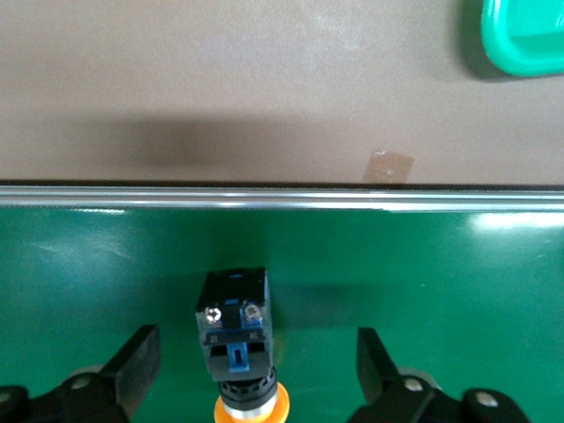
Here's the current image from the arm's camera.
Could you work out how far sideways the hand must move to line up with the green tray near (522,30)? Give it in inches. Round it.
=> right by 6
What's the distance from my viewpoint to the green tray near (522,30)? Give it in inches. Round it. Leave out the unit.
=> 8
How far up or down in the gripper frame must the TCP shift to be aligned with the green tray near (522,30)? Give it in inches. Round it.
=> up by 6
